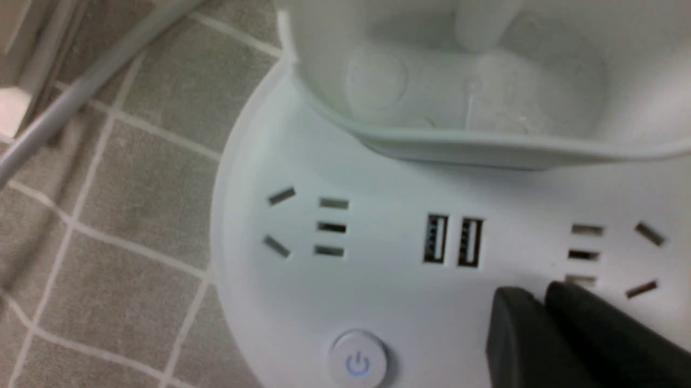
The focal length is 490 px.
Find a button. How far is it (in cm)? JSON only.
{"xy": [358, 352], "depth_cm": 12.1}
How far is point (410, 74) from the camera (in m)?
0.118
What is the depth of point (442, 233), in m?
0.119
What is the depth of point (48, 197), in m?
0.153
